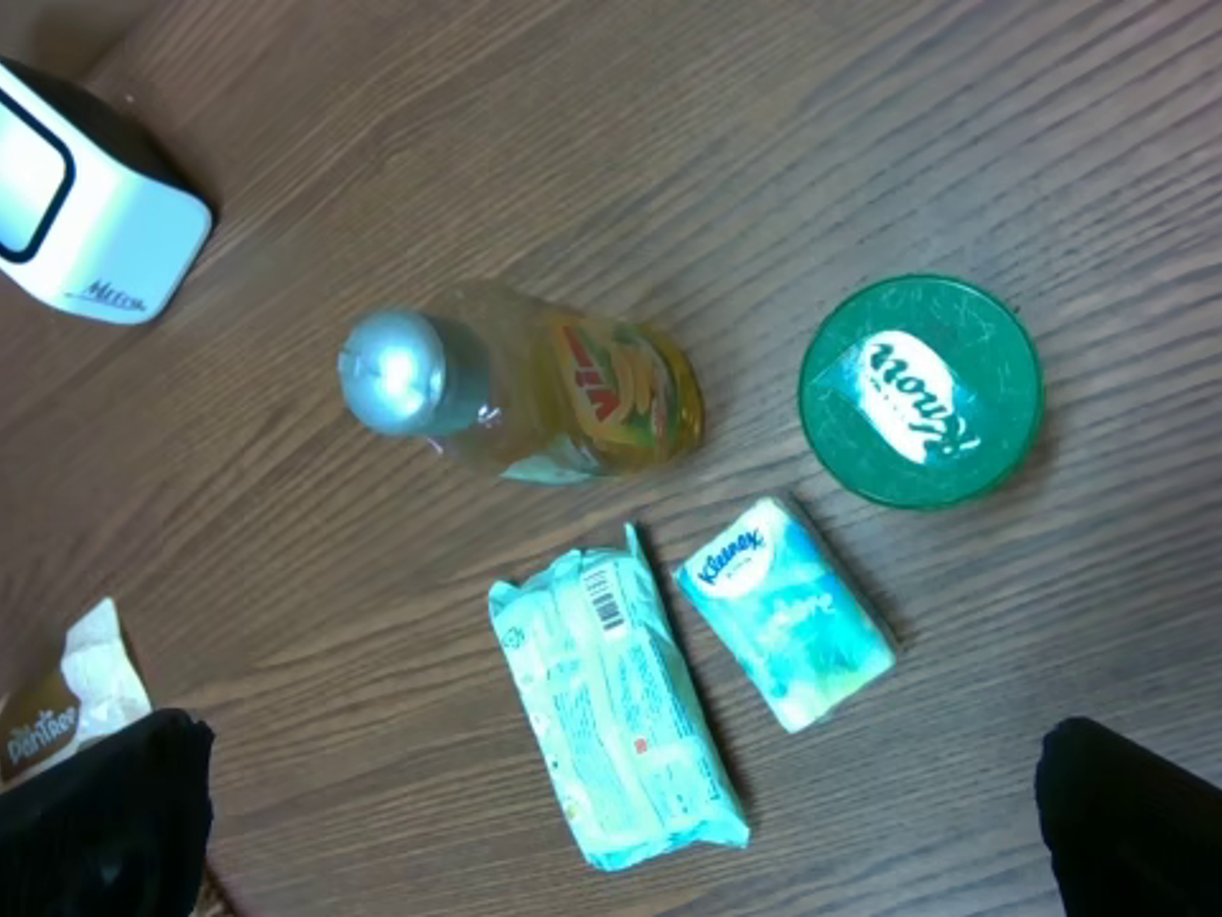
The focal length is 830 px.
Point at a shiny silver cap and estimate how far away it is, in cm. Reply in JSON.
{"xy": [411, 357], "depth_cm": 19.6}
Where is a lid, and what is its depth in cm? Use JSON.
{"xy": [920, 373], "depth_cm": 22.3}
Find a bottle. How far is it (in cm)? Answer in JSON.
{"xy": [546, 393], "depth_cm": 23.0}
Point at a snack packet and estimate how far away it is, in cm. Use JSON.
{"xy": [581, 625], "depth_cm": 33.6}
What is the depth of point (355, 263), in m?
0.411
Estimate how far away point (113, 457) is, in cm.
48.9
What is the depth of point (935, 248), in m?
0.301
